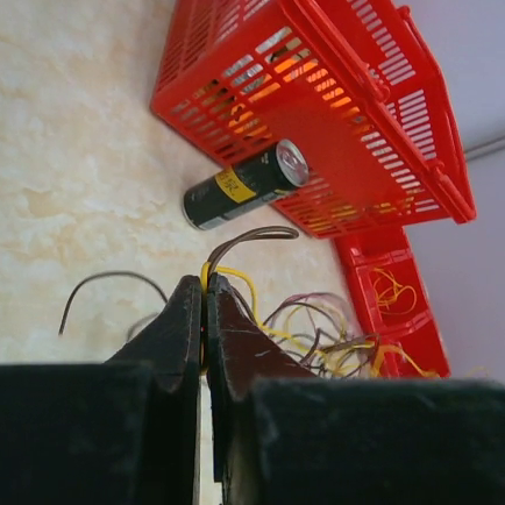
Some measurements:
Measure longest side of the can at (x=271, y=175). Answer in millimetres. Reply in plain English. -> Best guess, 151 mm.
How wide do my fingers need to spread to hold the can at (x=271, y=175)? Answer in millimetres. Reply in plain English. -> Roughly 51 mm.
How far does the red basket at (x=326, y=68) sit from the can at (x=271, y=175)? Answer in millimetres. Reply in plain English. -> About 116 mm apart.
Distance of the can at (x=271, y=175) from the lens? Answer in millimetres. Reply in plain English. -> I'd estimate 467 mm.
